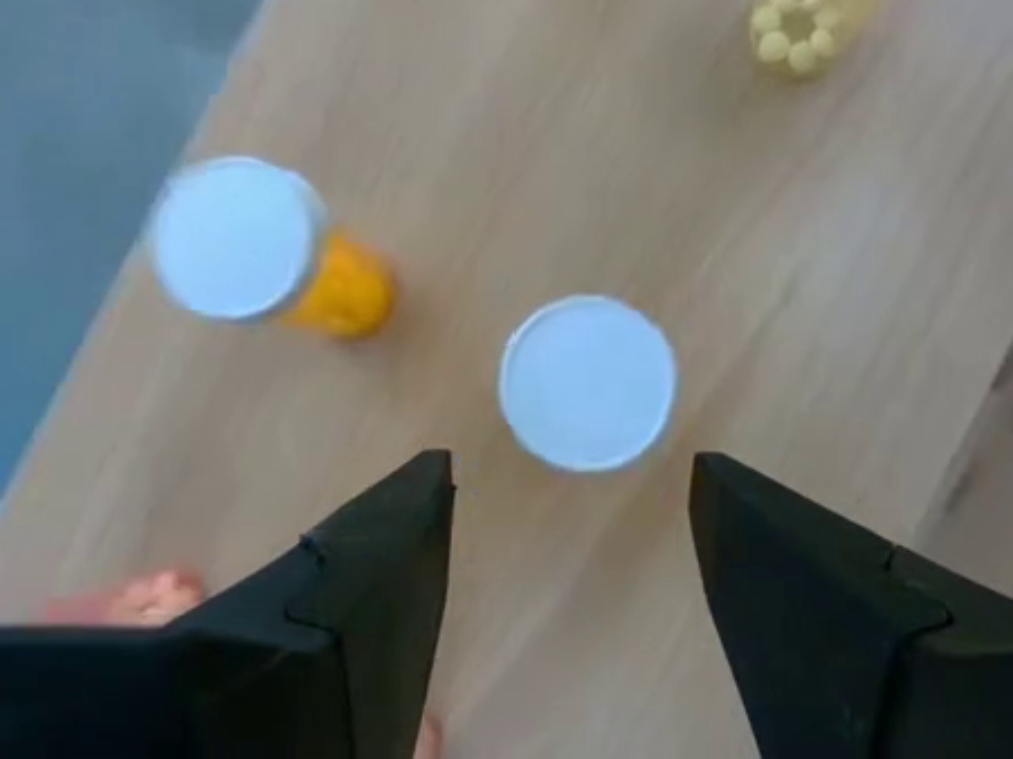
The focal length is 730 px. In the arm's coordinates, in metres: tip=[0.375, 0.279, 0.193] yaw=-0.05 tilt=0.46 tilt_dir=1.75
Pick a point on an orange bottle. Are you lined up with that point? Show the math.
Orange bottle: at (585, 382)
Where the gripper would land: (586, 487)
Offset right in the picture: about -0.001 m
Offset up in the picture: about 0.016 m
Picture right, in the arm's axes = (cos(yaw), sin(yaw)) = (cos(-0.05), sin(-0.05)) = (0.999, -0.050)
Picture up, in the arm's axes = (-sin(yaw), cos(yaw)) = (0.050, 0.999)
Move = offset right * picture right + offset up * picture up = -0.001 * (0.999, -0.050) + 0.016 * (0.050, 0.999) = (0.000, 0.016) m
Goal = tip + move = (0.375, 0.279) + (0.000, 0.016) = (0.375, 0.295) m
Length of the move = sqrt(0.000^2 + 0.016^2) = 0.016 m
Lined up (within 0.02 m)? 0.016 < 0.02, so yes
